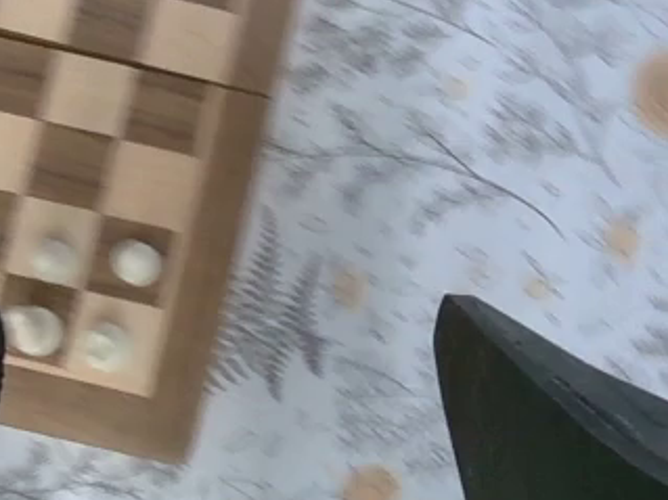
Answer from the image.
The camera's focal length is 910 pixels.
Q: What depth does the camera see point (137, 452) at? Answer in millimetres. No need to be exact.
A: 334 mm
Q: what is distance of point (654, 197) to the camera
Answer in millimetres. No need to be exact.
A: 396 mm
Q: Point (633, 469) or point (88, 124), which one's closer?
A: point (633, 469)
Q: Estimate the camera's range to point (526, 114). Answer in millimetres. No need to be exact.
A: 391 mm
